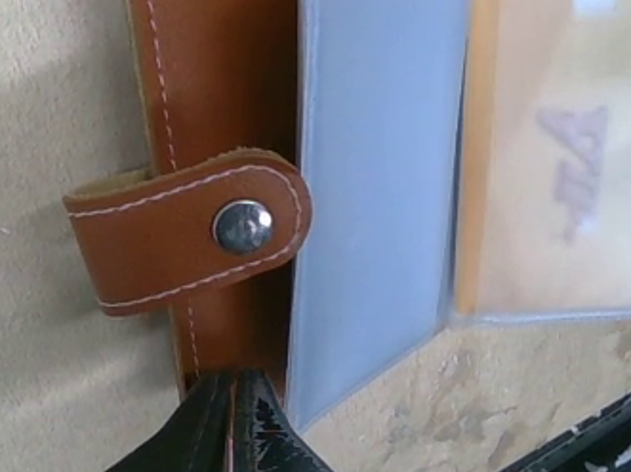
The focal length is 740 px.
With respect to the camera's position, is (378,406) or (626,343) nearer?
(378,406)

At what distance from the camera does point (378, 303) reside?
0.160 m

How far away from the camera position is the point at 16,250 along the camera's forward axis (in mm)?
139

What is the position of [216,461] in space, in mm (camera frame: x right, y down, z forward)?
(-13, 30, 97)

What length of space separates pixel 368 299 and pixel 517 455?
11.9cm

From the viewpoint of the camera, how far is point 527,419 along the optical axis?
0.239 metres

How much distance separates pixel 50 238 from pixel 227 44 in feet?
0.169

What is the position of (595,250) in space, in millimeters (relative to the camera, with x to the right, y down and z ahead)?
(66, 4, 180)

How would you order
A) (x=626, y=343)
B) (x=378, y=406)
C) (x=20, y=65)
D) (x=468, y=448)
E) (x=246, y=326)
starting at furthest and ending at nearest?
(x=626, y=343)
(x=468, y=448)
(x=378, y=406)
(x=246, y=326)
(x=20, y=65)

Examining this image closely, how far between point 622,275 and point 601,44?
5.7 centimetres

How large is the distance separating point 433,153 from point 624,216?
0.052 m

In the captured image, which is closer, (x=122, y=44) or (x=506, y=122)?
(x=122, y=44)

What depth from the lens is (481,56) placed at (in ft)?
0.523

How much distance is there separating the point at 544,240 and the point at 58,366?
114mm

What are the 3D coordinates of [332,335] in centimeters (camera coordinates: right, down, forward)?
(0.3, 2.0, 14.9)

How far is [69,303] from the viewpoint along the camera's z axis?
149 millimetres

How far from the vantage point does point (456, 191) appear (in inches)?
6.81

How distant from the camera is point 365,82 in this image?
5.26 inches

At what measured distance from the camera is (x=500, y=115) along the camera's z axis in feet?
0.541

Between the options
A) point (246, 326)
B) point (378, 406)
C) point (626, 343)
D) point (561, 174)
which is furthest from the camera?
point (626, 343)

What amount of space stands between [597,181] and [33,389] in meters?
0.133

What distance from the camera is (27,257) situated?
141 millimetres

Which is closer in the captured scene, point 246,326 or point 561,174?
point 246,326
